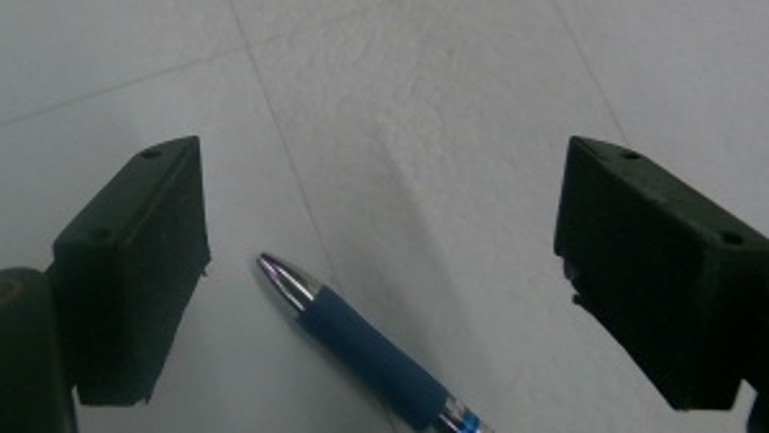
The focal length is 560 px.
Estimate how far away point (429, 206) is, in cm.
15.0
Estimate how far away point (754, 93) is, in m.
0.170
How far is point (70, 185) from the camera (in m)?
0.141
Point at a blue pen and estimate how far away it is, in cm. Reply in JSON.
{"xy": [367, 357], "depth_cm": 13.0}
